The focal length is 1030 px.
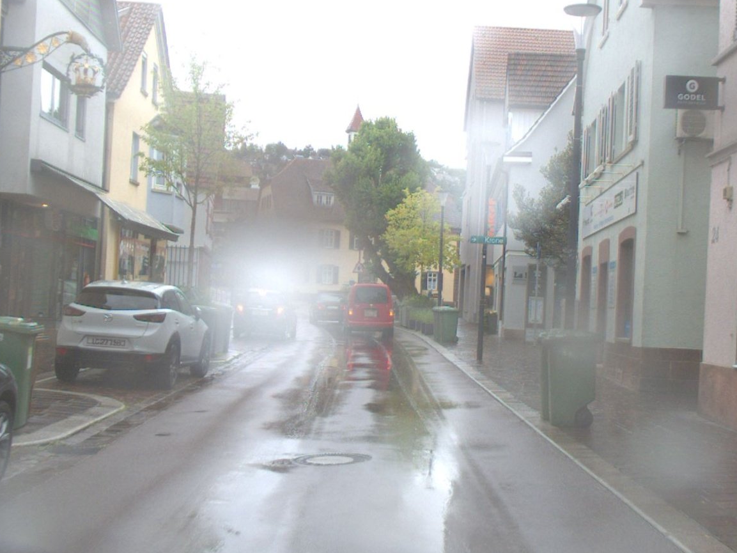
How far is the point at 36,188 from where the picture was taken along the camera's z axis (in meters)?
23.2

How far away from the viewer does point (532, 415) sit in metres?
13.1

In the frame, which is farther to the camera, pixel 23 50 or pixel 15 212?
pixel 15 212

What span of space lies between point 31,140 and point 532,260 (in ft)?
65.8

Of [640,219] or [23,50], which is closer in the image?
[640,219]

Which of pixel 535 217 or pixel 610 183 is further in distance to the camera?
pixel 535 217

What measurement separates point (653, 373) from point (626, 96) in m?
5.94

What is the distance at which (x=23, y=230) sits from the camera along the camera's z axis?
2601 cm

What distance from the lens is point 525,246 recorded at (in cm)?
3756

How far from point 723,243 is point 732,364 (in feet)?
5.19

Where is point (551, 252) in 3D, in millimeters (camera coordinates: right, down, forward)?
(5903, -748, 33052)

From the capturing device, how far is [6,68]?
22.8 m

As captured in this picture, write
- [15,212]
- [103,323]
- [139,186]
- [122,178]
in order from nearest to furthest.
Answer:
[103,323]
[15,212]
[122,178]
[139,186]

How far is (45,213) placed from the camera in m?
26.9

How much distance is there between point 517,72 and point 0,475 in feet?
123

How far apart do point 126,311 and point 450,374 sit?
23.4ft

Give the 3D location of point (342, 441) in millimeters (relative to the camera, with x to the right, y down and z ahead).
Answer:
(-275, 1649, 10824)

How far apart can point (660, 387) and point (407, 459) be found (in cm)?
885

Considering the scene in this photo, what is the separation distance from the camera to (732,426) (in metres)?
12.4

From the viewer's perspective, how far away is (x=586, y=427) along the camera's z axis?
39.4ft

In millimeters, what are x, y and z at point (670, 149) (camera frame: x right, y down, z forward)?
(5087, -2040, 17263)

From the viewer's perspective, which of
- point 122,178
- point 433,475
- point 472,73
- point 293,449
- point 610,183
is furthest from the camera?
point 472,73

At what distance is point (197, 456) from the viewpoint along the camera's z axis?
9428 millimetres
